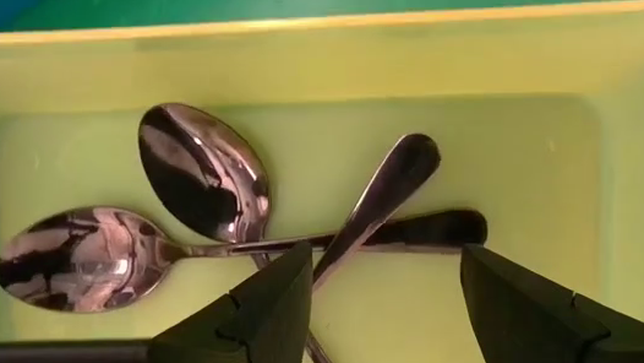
> what depth is the surface at (396, 294) at
(Unit: inches) Return JSON.
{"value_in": 5.3}
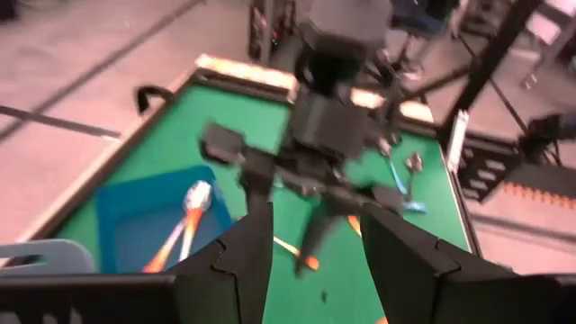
> what depth is the surface at (257, 30) at
(Unit: inches) Return JSON.
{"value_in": 99.4}
